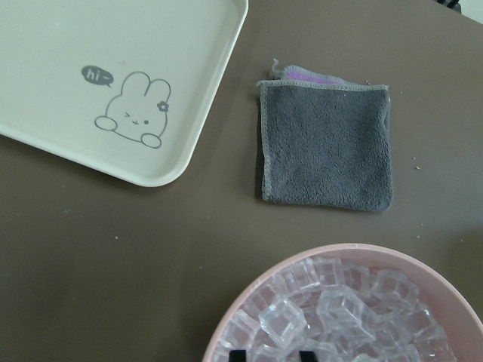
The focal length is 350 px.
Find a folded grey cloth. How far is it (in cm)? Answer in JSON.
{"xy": [327, 147], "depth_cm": 32.7}
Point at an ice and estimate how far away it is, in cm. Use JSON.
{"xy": [340, 309], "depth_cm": 25.2}
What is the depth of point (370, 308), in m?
0.26
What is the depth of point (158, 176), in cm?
30.4
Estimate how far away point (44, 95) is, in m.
0.30
